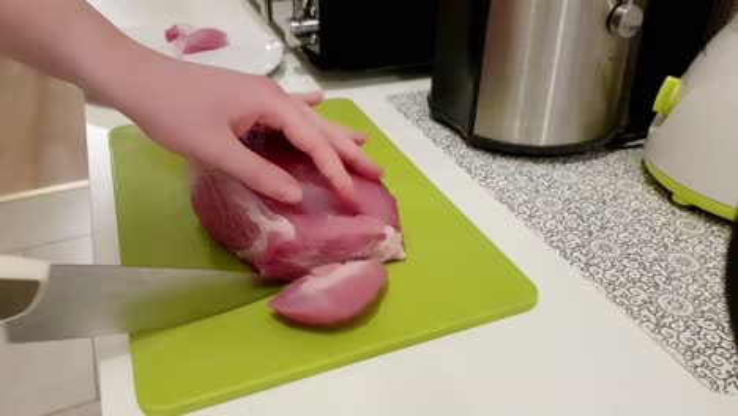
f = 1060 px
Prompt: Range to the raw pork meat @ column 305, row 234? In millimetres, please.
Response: about 739 millimetres

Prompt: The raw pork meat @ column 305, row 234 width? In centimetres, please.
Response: about 10.9 centimetres

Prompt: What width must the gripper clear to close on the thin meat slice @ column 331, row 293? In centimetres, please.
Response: about 4.0 centimetres

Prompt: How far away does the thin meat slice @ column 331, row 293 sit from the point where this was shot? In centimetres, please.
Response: about 70.9 centimetres

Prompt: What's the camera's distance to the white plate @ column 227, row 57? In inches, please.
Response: about 41.4 inches

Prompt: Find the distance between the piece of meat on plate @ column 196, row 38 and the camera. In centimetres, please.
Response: about 106.0 centimetres

